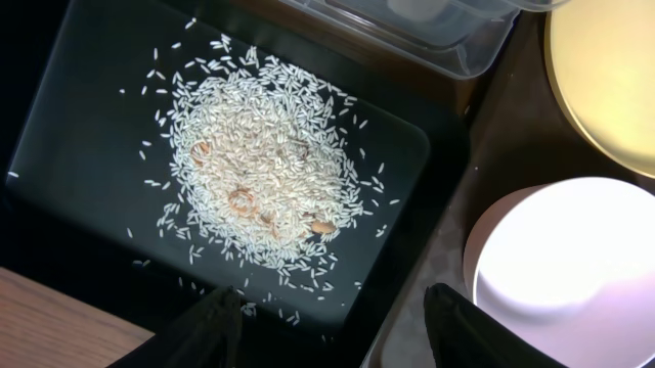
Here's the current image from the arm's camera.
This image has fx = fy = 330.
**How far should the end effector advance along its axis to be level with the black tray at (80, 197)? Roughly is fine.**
0.12 m

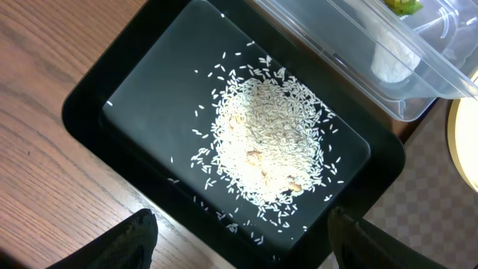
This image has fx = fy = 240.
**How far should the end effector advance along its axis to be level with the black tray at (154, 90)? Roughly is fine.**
0.17 m

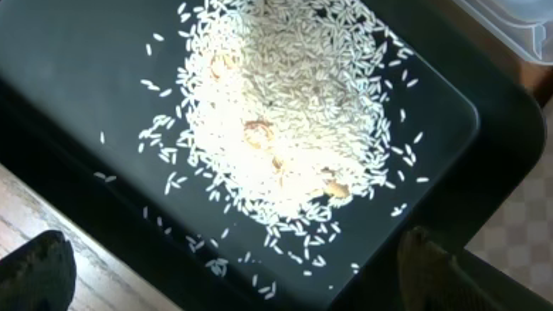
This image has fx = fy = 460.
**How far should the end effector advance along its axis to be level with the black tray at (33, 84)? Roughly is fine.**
0.15 m

